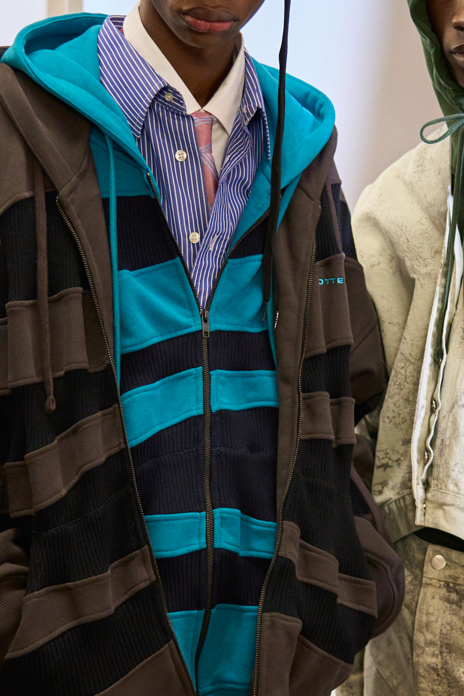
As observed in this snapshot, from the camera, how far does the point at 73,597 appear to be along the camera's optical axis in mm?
1048

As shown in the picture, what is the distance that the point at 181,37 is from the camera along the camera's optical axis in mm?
1148

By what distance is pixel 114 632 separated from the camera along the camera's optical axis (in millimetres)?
1042

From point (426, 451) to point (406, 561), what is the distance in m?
0.13

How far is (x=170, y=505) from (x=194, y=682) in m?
0.17

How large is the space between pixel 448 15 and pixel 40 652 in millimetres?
793

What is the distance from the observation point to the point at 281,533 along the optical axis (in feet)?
3.64

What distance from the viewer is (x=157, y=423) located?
3.62 ft

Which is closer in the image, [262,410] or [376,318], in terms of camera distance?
[262,410]

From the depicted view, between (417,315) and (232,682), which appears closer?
(232,682)

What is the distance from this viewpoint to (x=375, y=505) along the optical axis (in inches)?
48.9

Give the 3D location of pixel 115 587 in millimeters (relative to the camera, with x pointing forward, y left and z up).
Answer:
(1054, 104, -214)

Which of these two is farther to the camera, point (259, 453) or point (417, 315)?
point (417, 315)

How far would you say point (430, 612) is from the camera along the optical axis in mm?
1246

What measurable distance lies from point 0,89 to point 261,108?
0.27 metres

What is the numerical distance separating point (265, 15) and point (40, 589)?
138 cm

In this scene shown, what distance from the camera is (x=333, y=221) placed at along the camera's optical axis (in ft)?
4.10

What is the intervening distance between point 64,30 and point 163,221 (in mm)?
259

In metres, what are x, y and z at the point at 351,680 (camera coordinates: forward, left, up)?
(1.42, -0.15, -0.41)

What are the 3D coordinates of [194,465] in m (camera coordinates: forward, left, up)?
(1.10, 0.03, -0.11)

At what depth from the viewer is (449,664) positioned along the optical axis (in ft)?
4.00
